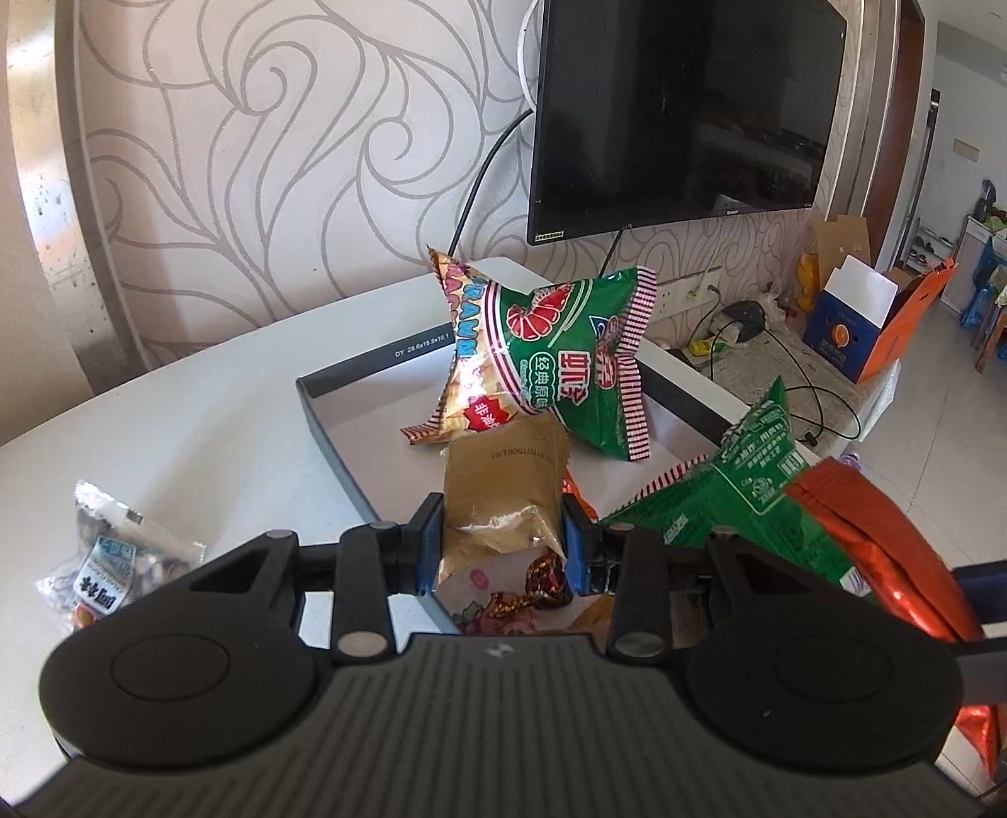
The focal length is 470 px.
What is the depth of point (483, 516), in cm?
13.0
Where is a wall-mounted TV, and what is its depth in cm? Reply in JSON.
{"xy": [676, 109], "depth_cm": 51.5}
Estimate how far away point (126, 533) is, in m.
0.171
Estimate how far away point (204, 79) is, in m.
0.285
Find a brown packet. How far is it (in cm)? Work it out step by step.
Position in the image: (501, 476)
Endpoints: (444, 494), (560, 501)
Size in the image = sqrt((560 - 444)^2 + (501 - 494)^2) = 116 px
Physical size ≈ 3.4 cm
Distance = focal length * physical size / size in the image = 470 * 3.4 / 116 = 13.8 cm
